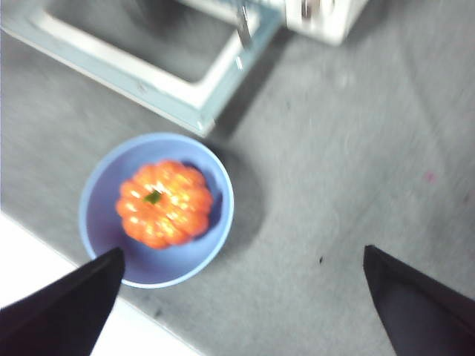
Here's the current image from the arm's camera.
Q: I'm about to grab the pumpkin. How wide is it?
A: 7.9 cm
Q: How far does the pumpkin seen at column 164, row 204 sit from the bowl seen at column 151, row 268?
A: 6.0 cm
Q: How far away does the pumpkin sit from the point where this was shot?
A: 28.8 cm
